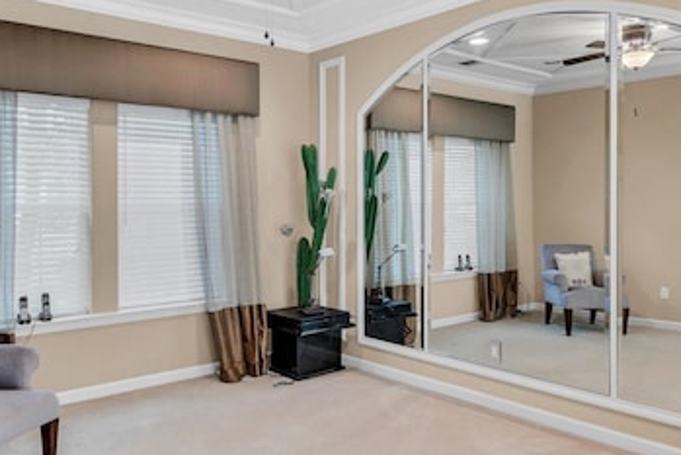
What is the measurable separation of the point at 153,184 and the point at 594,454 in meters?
3.35

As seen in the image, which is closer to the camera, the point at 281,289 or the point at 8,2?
the point at 8,2

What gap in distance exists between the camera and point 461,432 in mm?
3687

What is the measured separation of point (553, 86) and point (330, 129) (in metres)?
1.98

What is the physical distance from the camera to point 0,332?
3.65 metres

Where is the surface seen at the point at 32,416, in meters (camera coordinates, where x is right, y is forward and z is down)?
(-1.49, 2.84, 0.91)

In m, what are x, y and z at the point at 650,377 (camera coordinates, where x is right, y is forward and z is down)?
(1.68, 3.44, 0.82)

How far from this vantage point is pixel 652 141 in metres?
3.42

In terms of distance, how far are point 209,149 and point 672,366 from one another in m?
3.35

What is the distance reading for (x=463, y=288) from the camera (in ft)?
14.6

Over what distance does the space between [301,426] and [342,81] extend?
2.83 meters

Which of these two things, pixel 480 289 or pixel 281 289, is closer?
pixel 480 289

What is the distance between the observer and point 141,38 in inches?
172

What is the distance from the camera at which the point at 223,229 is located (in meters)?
4.69

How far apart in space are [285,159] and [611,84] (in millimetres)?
2638

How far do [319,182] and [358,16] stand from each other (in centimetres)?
137

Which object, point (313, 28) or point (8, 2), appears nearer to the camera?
point (8, 2)

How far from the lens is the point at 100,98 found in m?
4.11

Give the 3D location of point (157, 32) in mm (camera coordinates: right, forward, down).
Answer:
(-1379, 4451, -1460)

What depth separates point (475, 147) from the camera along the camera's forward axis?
438 cm

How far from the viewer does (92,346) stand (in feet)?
13.7
